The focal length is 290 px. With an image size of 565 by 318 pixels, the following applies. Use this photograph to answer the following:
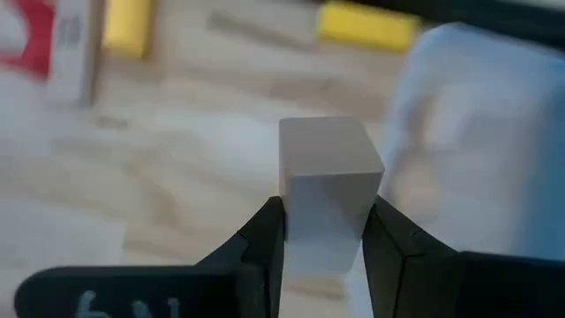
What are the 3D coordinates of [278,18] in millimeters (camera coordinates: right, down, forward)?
(-7, -126, 253)

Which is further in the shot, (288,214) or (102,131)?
(102,131)

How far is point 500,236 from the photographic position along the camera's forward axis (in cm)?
22.9

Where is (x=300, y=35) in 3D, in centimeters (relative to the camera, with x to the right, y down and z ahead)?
(1.3, -10.9, 25.1)

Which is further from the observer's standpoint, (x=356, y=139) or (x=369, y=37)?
(x=369, y=37)

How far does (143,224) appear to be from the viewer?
246 mm

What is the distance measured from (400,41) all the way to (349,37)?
0.041m

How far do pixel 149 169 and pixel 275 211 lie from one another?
19.6 centimetres

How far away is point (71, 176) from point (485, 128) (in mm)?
358

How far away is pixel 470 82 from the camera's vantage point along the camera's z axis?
239 millimetres

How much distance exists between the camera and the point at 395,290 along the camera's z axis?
0.064 metres

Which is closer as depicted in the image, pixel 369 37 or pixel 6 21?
pixel 369 37

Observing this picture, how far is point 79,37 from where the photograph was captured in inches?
9.58

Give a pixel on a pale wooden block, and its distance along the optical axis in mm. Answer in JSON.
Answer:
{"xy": [327, 191], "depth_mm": 81}

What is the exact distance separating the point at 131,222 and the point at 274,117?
6.05 inches

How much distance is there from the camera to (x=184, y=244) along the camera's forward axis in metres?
0.243

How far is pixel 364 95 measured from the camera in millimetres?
245

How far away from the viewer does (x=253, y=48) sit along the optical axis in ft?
0.826
